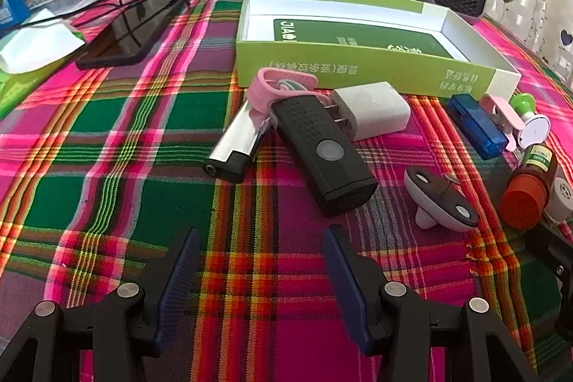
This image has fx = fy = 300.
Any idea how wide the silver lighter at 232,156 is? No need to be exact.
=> Something like 2 centimeters.
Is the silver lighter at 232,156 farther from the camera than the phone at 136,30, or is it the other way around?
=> The phone is deeper.
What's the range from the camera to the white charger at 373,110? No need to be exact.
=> 16 centimeters or so.
